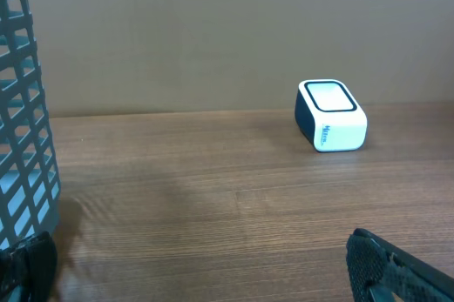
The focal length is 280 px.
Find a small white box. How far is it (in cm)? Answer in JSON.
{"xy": [330, 118], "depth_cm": 44.9}
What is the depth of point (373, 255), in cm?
7.7
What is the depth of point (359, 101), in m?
0.651
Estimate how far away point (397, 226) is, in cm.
32.8
